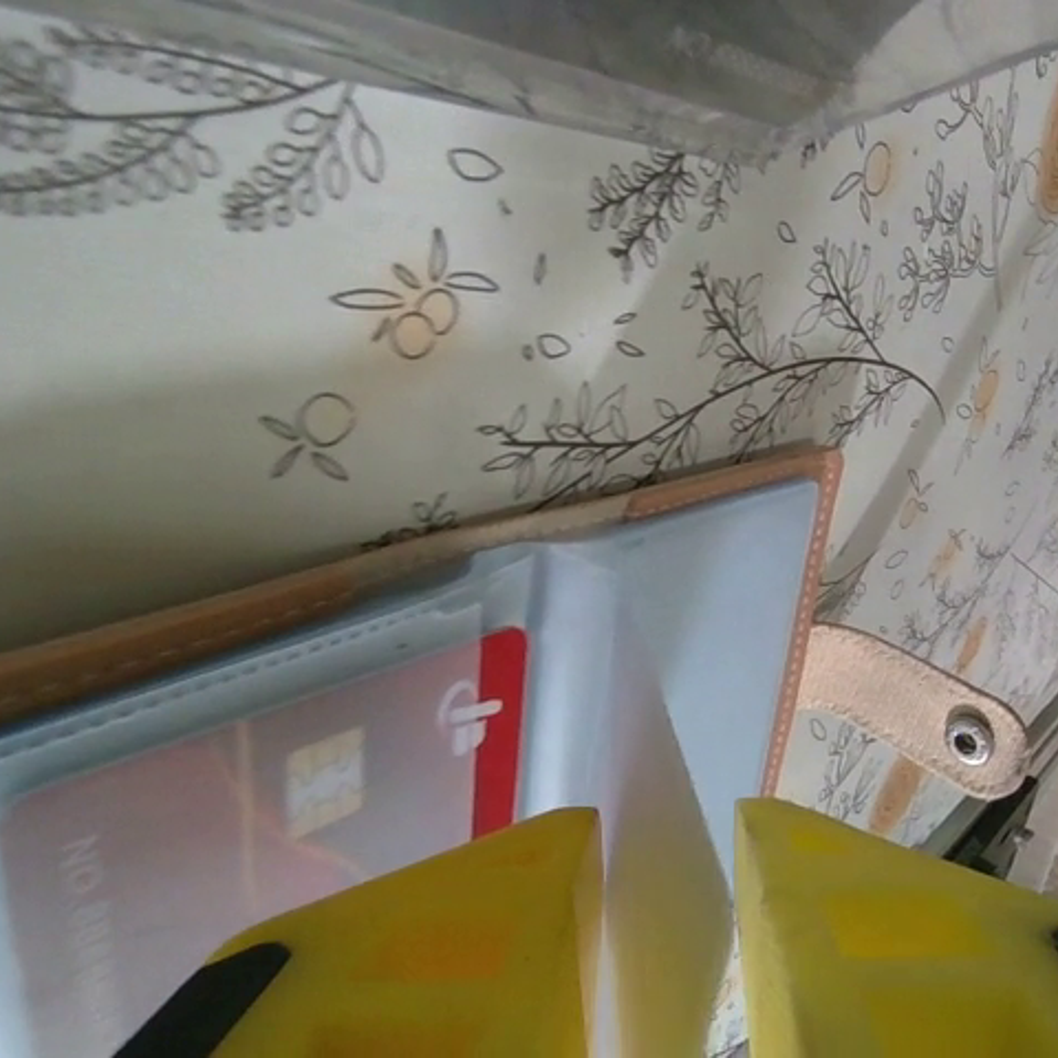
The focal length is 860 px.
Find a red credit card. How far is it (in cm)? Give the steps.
Position in the image: (338, 772)
Edges: (14, 943), (516, 765)
Apparent size = sqrt((516 - 14)^2 + (943 - 765)^2) = 533 px
True size ≈ 5.6 cm
Distance = focal length * true size / apparent size = 860 * 5.6 / 533 = 9.0 cm
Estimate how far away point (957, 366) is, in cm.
20.6
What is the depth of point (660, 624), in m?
0.136
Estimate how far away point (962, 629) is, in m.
0.283
